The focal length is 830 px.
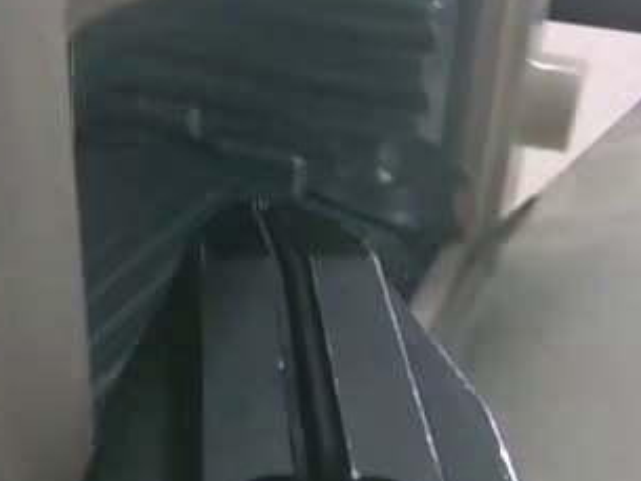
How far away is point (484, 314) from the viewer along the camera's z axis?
272mm

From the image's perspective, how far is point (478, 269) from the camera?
10.81 inches

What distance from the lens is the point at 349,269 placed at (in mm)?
73

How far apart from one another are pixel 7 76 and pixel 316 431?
34 millimetres

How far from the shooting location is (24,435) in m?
0.06

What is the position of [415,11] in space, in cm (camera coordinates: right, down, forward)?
(2.4, -5.9, 21.4)

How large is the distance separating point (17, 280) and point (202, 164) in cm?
14.9

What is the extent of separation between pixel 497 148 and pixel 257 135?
0.268ft

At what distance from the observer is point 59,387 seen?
6.1 centimetres

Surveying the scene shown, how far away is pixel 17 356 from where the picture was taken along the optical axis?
5.8 cm

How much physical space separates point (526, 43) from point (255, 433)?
8.26 inches

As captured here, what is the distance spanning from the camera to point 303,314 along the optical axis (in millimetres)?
69

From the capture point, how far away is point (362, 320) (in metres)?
0.07

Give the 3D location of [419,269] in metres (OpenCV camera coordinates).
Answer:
(0.027, 0.008, 0.244)

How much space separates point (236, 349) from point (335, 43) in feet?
0.53

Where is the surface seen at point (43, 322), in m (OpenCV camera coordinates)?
(-0.020, 0.006, 0.059)

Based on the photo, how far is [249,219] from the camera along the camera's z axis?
0.263 ft
